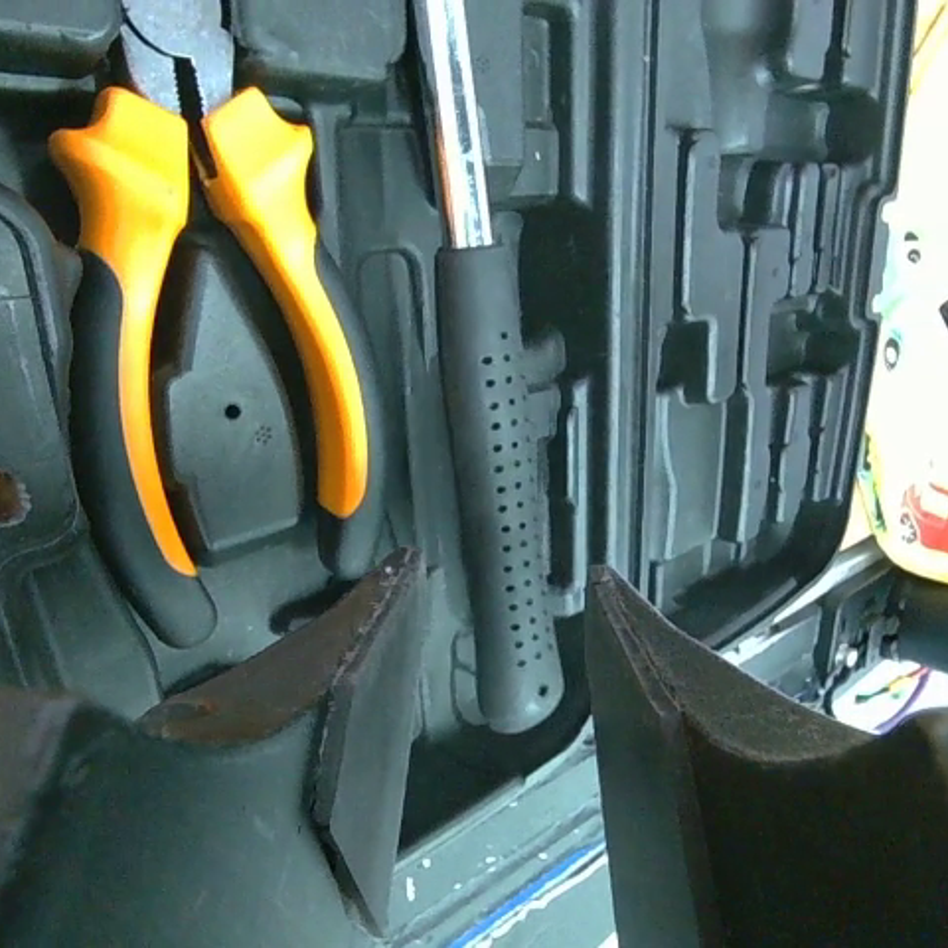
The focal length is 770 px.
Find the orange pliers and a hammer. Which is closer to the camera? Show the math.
Orange pliers: pixel (305, 316), depth ≈ 14.1 cm
Hammer: pixel (498, 494), depth ≈ 16.5 cm
Depths: 14.1 < 16.5
Closer: orange pliers
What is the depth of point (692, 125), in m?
0.219
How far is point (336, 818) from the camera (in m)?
0.077
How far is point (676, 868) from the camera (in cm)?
6.6
